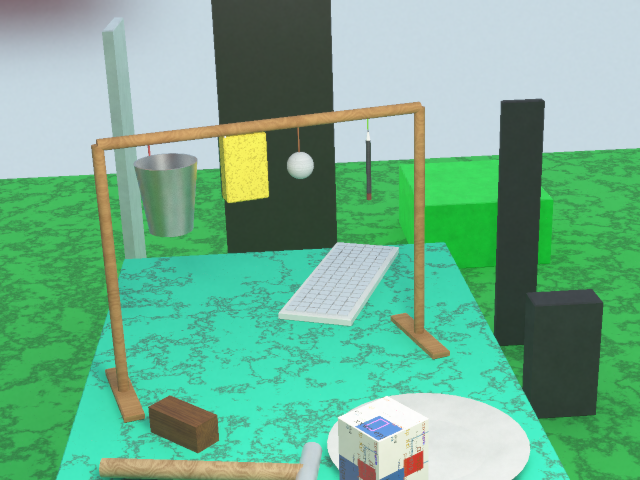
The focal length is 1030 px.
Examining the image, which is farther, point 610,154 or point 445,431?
point 610,154

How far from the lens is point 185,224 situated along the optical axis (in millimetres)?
1405

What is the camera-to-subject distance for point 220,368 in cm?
160.8

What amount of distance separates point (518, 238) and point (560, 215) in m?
1.52

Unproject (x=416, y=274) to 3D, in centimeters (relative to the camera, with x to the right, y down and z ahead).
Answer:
(15.4, 5.5, 164.0)

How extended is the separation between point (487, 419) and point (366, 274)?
0.55 metres

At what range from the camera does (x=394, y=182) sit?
18.119 feet

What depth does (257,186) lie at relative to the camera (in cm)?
149.9

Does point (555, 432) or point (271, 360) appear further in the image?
point (555, 432)

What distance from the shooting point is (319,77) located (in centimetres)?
322.9

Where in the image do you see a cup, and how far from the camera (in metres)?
(168, 192), 1.372 metres

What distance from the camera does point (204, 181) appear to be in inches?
222.48

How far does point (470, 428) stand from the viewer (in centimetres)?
140.6

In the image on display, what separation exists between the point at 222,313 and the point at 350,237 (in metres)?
2.95

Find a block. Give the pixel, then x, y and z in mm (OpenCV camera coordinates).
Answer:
[184,424], at (-182, 247, 1376)

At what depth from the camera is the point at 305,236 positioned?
3.41 meters

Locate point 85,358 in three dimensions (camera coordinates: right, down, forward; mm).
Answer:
(-832, 420, 3642)

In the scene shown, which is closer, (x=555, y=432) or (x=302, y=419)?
(x=302, y=419)

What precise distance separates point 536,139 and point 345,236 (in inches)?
60.18
